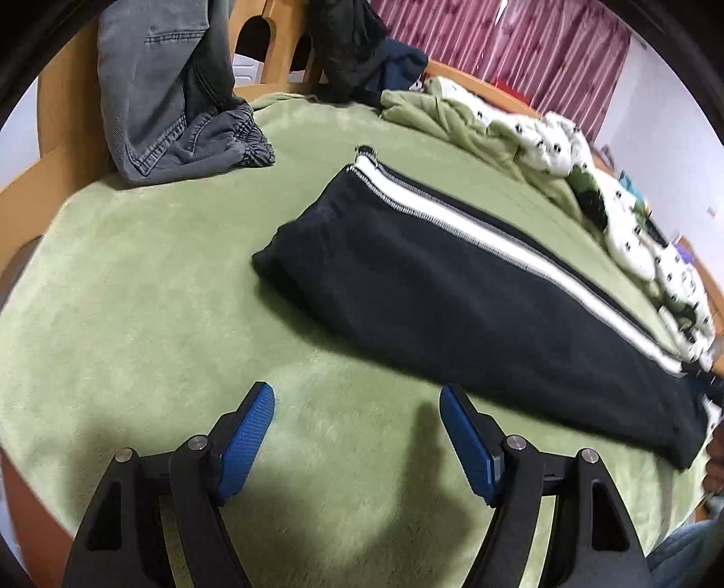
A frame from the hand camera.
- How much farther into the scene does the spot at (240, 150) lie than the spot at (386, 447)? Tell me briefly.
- My estimate is 11.7 centimetres.
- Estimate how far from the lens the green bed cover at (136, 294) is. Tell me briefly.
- It's roughly 11.3 centimetres from the lens.
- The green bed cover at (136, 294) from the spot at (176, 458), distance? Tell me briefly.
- I'd say 9.9 centimetres.
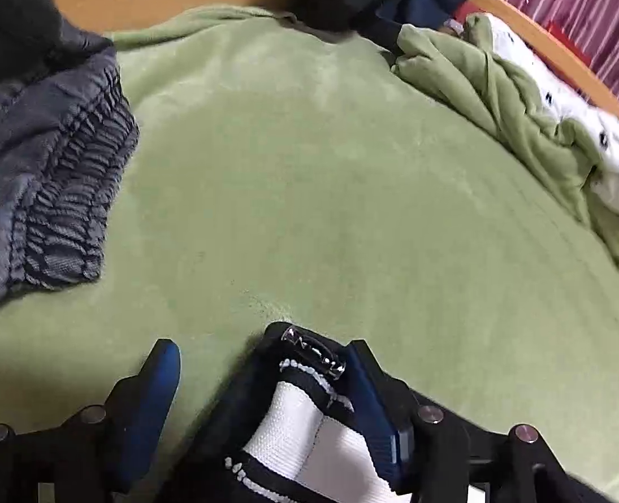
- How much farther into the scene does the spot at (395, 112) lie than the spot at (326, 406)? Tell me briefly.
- My estimate is 28.2 centimetres.
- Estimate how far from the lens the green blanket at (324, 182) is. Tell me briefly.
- It's roughly 24.0 centimetres from the lens.
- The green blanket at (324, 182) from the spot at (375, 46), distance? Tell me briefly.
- I'd say 52.6 centimetres.
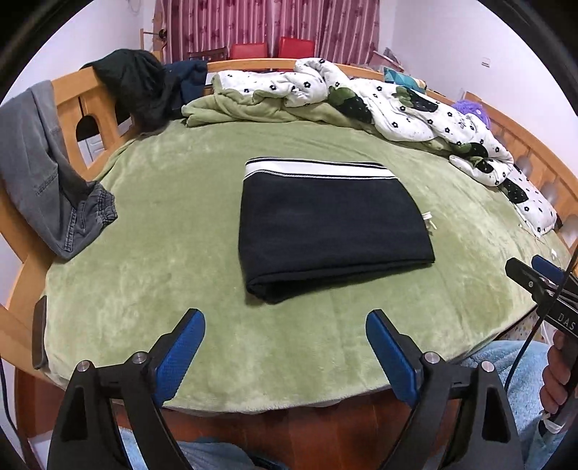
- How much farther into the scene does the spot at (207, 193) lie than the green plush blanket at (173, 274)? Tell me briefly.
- My estimate is 13.7 centimetres.
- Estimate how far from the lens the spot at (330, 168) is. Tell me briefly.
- It's roughly 42.2 centimetres from the lens.
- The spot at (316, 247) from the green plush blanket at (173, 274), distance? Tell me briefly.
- I'd say 21.9 centimetres.
